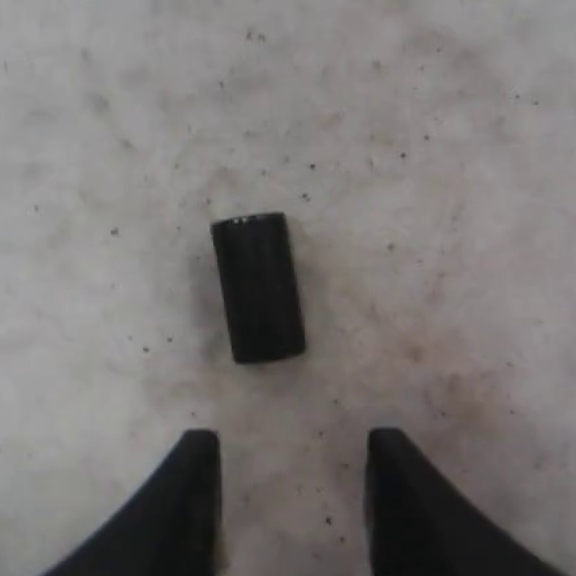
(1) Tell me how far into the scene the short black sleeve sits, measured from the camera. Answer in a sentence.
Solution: It's roughly 0.148 m from the lens.
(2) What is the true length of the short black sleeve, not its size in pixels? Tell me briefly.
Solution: Roughly 0.033 m at its longest.
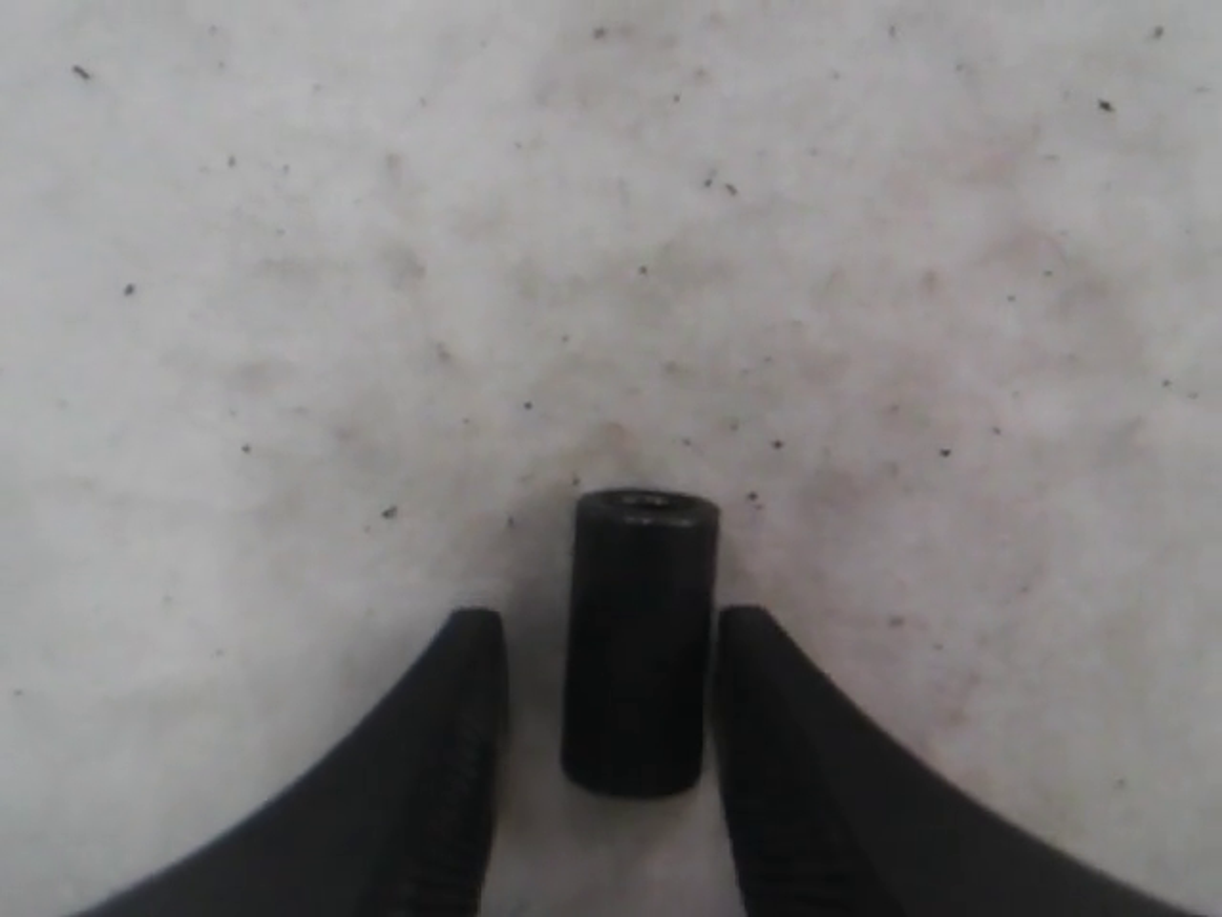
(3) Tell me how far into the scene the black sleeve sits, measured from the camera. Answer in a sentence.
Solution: It's roughly 0.109 m from the lens.
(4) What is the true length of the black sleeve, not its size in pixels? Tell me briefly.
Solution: Roughly 0.036 m at its longest.
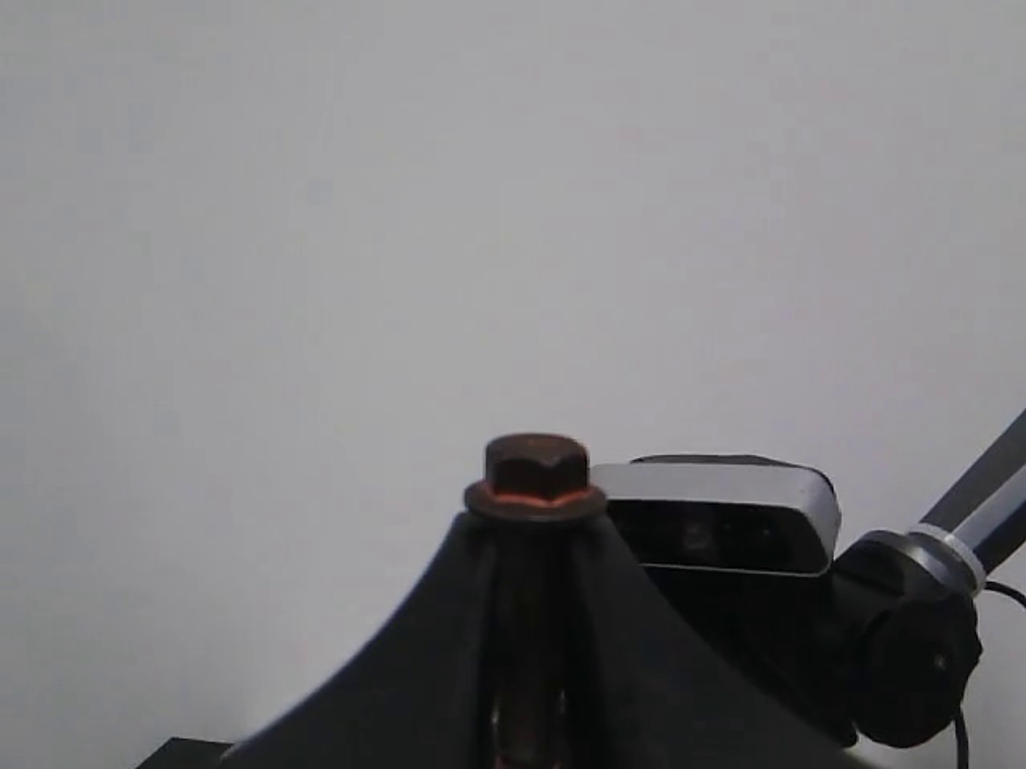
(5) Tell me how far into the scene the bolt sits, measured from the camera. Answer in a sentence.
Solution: It's roughly 0.105 m from the lens.
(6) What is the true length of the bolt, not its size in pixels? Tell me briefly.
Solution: Roughly 0.014 m at its longest.
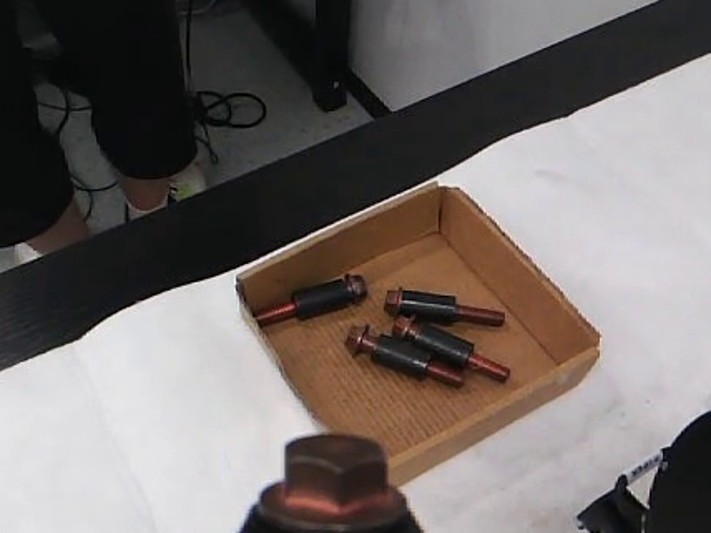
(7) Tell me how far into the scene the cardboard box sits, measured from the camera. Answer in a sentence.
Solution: It's roughly 0.491 m from the lens.
